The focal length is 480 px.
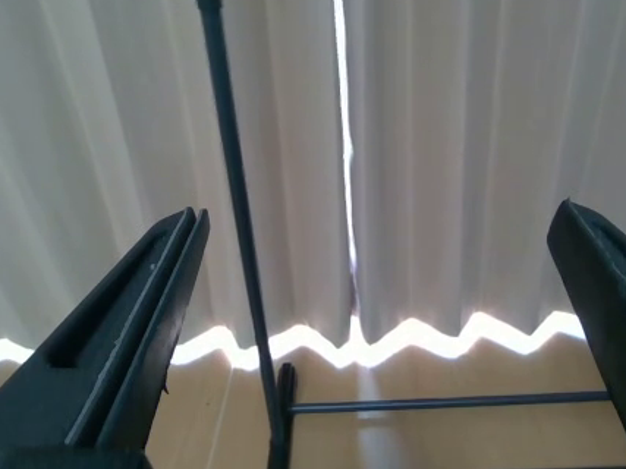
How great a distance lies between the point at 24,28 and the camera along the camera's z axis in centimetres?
82.3

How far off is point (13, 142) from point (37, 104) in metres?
0.095

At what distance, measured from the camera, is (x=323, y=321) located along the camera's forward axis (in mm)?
1118

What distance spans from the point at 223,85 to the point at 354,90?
0.929ft

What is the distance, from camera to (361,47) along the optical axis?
2.667ft

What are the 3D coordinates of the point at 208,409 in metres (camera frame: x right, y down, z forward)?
(-0.227, 0.381, 1.041)

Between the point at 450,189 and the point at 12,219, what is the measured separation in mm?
898

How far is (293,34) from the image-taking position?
80.5 centimetres

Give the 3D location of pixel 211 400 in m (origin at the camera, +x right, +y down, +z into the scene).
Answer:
(-0.224, 0.368, 1.059)

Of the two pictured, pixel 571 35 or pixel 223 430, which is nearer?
pixel 571 35

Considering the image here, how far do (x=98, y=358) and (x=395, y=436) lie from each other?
913 mm

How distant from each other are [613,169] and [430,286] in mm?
444

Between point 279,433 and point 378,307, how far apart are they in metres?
0.346

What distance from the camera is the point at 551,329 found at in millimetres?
1117

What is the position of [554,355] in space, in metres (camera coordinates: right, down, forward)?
(0.574, 0.288, 1.090)

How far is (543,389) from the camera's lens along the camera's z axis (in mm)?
1019

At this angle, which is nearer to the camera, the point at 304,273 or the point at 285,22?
the point at 285,22

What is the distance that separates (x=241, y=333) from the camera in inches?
43.91

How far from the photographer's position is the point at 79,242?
1.033 meters

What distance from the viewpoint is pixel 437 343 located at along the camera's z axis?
1138 mm

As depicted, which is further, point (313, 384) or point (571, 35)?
point (313, 384)
